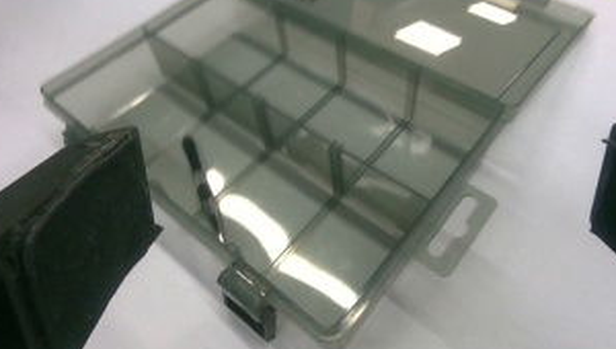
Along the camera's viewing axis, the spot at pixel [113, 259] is 3 inches out.
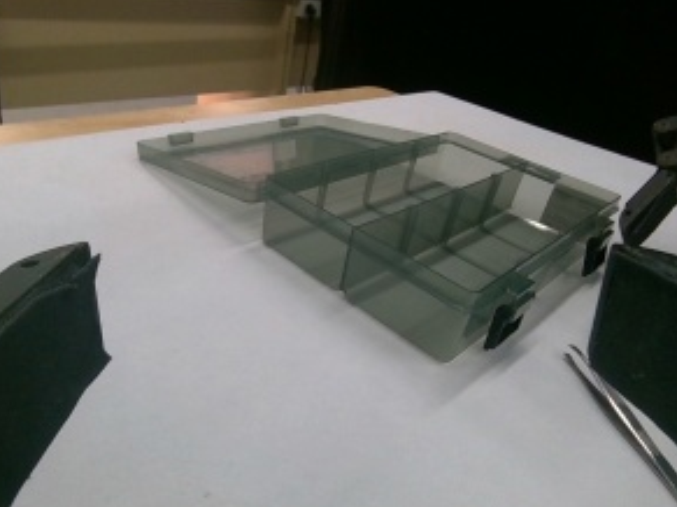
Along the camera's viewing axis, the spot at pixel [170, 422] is 7 inches out.
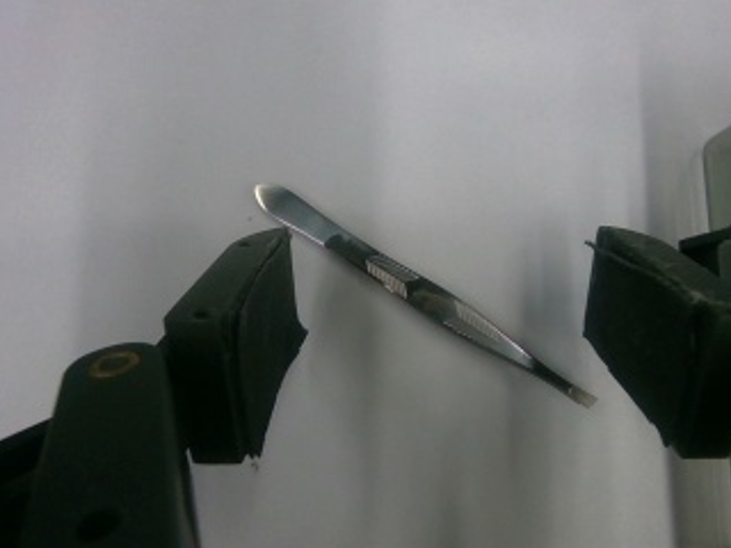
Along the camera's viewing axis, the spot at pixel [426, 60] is 5 inches out.
